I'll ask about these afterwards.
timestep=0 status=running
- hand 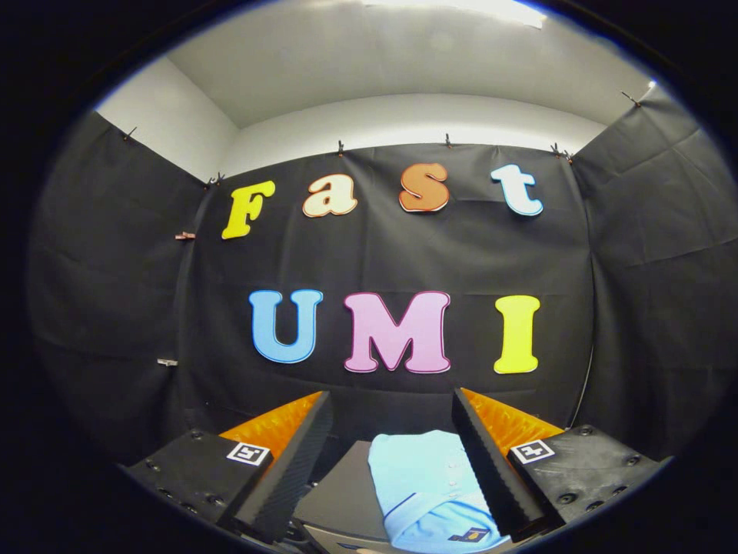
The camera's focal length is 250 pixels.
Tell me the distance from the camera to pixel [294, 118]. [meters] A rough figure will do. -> 1.87
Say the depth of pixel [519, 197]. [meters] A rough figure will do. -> 0.82
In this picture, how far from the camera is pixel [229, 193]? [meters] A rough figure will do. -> 1.22
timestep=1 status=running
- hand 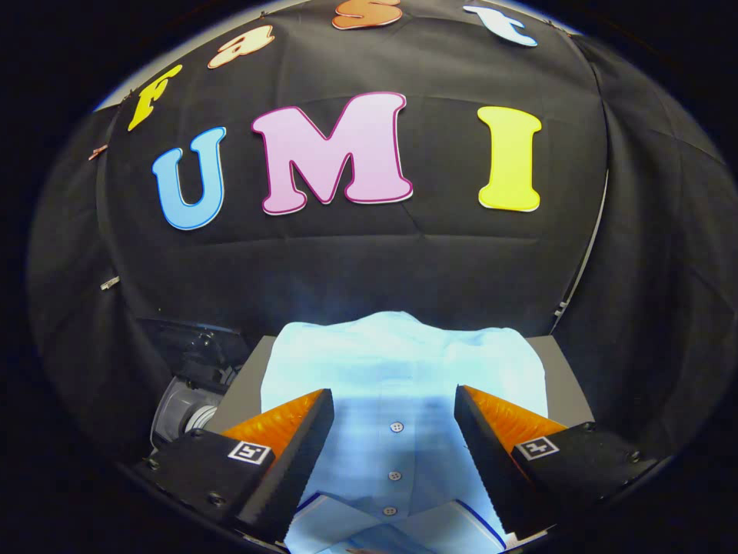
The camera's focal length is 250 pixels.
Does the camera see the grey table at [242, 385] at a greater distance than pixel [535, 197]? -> no
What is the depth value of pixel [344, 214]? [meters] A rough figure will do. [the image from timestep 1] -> 0.56
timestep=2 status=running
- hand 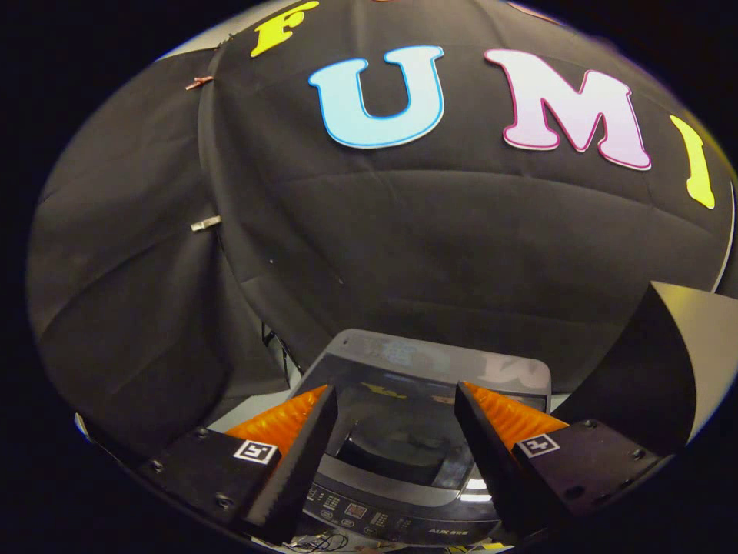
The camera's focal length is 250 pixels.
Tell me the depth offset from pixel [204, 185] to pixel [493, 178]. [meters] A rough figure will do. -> -0.27
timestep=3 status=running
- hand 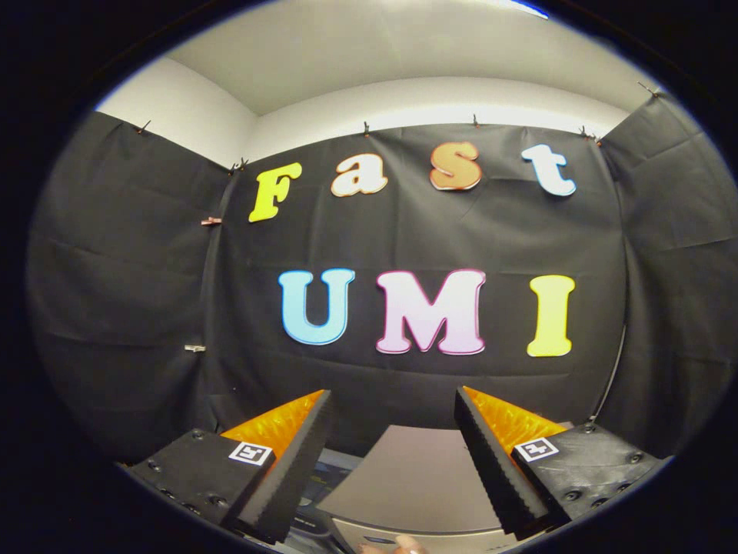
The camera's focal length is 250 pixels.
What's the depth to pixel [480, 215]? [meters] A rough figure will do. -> 0.79
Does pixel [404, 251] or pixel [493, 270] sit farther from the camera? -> pixel [404, 251]
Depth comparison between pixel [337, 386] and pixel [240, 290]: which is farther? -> pixel [240, 290]
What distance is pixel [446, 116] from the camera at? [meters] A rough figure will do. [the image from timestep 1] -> 0.41
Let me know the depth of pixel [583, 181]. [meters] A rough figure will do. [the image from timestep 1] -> 0.42
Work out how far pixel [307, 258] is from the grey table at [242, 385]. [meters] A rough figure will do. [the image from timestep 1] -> 0.43
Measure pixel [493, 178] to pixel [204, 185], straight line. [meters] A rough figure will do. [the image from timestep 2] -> 0.89
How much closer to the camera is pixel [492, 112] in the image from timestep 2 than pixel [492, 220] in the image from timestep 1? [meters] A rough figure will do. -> 0.16
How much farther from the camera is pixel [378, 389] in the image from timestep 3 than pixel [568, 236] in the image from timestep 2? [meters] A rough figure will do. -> 0.38
